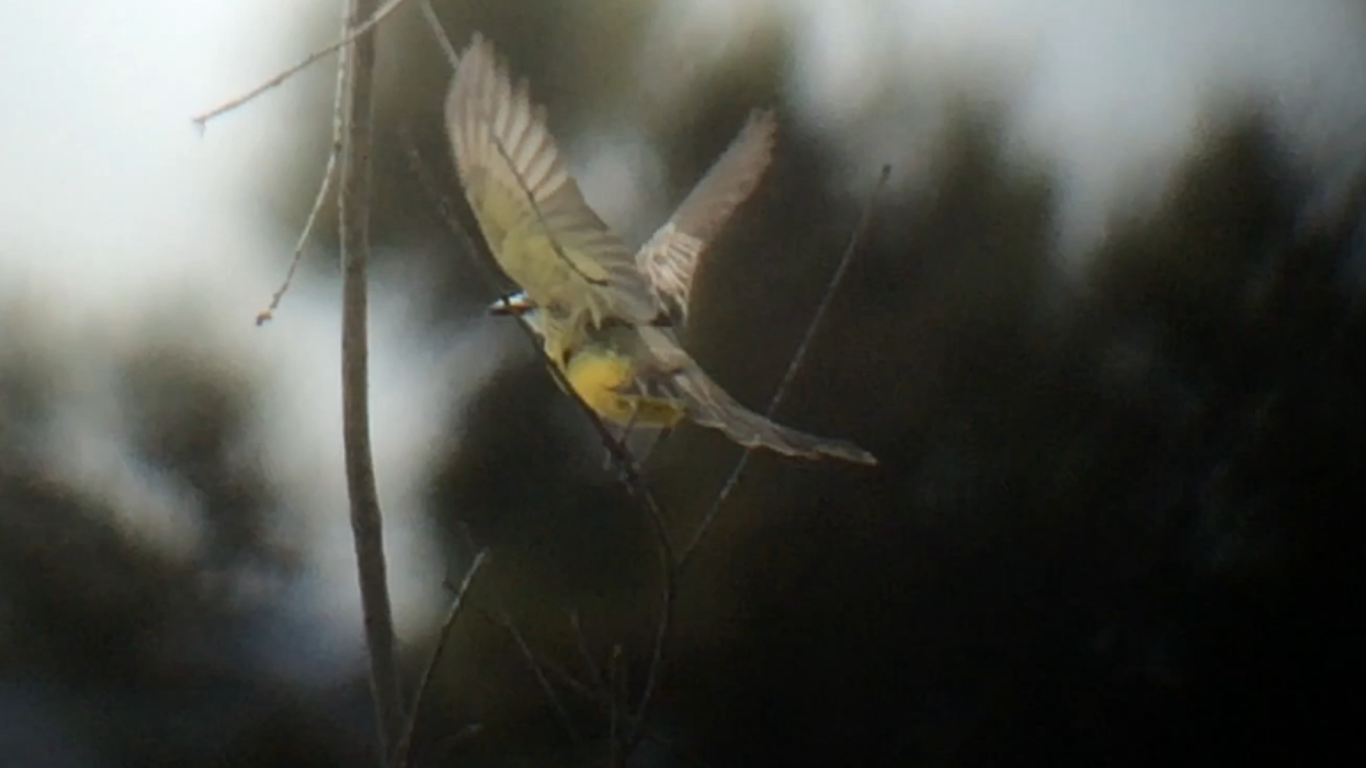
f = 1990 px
The vector from the bird @ 599,269 to the bare branch @ 357,322 has a length of 106 mm.
The camera sees the bare branch @ 357,322 at a depth of 810 mm.
Between the bird @ 599,269 and the spot at 1066,207, the nearer to the camera turns out to be the bird @ 599,269.
The spot at 420,405 is at a depth of 875 mm.
The real-world distance between the spot at 1252,251 and the spot at 1066,207 is approximately 101 mm.
Measured in 3D, the distance from the spot at 420,405 to the spot at 129,290 is 136 mm.
The depth of the spot at 1252,251 is 989 mm.
The spot at 129,290 sits 850 mm from the camera.
